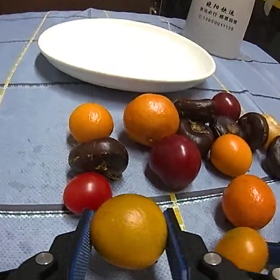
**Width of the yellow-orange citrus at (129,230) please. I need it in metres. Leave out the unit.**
0.035

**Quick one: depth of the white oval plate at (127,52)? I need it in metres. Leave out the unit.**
0.343

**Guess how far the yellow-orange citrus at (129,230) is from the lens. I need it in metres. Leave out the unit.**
0.094

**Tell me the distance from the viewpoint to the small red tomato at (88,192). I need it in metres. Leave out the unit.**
0.140

